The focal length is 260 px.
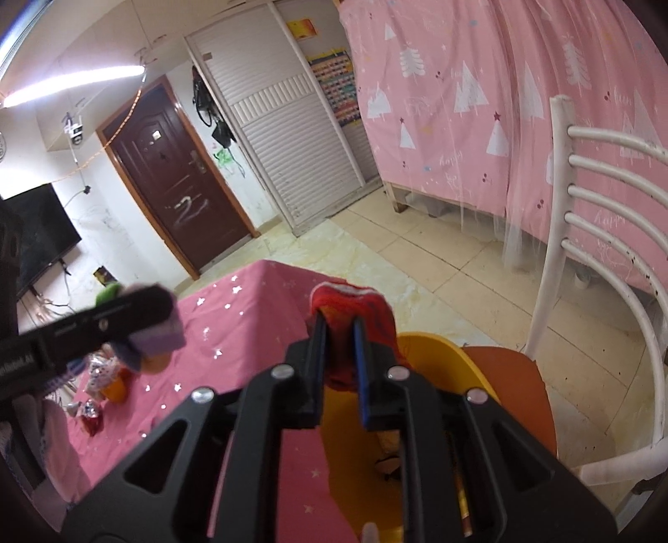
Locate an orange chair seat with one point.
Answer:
(514, 376)

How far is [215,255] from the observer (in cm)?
256.2

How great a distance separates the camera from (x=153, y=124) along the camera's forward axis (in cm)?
175.7

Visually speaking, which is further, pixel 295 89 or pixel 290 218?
pixel 290 218

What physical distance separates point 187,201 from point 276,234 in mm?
1002

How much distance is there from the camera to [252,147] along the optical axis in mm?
1728

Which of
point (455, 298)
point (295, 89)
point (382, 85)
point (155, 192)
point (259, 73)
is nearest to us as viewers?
point (455, 298)

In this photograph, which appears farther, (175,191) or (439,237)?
(175,191)

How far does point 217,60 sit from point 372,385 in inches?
86.29

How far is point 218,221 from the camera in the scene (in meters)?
2.438

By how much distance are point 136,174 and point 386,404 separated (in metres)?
2.868

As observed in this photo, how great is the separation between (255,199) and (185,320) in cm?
238.6

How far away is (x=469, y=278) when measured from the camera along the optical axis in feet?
3.578

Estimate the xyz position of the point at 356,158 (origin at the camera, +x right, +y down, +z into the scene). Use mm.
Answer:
(159, -926, 2120)

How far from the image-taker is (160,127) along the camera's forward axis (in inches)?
70.91

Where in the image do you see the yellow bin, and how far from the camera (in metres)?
(434, 347), 0.274 metres

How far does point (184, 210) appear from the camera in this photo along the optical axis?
2246mm

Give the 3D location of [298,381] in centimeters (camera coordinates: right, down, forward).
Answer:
(-1.3, 3.8, 7.6)

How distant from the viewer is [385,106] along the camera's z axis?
1.231 metres
